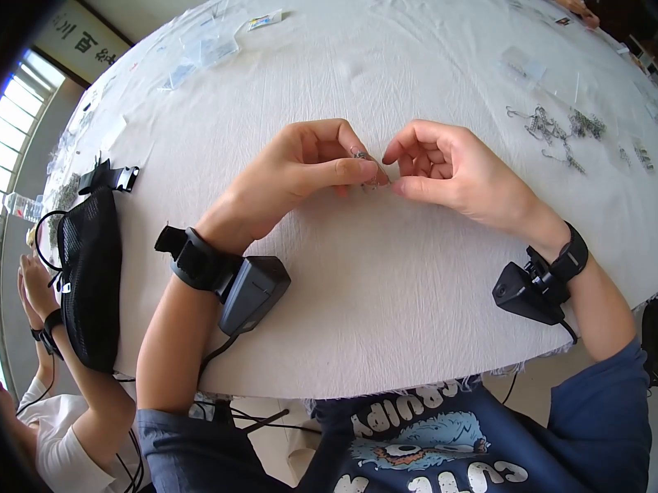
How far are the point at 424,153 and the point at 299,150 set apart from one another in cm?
10.3

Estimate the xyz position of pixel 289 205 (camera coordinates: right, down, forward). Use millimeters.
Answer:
(-28, -28, 171)

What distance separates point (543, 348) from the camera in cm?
15.8

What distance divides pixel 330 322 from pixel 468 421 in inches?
9.45

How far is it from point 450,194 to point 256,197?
127 mm

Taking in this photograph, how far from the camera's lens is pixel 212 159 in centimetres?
25.5

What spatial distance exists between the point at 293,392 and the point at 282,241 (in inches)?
5.24

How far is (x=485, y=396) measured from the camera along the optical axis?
0.230 meters

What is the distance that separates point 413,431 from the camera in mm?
269

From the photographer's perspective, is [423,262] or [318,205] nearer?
[423,262]

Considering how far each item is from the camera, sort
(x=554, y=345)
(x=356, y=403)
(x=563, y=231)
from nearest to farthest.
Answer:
(x=563, y=231) → (x=554, y=345) → (x=356, y=403)

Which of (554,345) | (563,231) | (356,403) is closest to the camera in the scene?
(563,231)

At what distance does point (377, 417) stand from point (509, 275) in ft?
0.939

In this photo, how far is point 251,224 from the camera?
175mm

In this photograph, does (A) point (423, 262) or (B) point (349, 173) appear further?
(A) point (423, 262)

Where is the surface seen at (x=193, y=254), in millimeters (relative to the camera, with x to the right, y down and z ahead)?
(-97, 5, 162)

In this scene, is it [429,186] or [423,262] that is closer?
[429,186]

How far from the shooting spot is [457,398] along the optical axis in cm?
27.4

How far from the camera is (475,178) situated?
0.139 meters

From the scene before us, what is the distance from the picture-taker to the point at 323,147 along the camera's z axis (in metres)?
0.190

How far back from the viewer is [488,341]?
17.3 cm

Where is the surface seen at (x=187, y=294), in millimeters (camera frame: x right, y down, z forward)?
(-109, 35, 169)

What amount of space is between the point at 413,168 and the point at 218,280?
0.584 feet
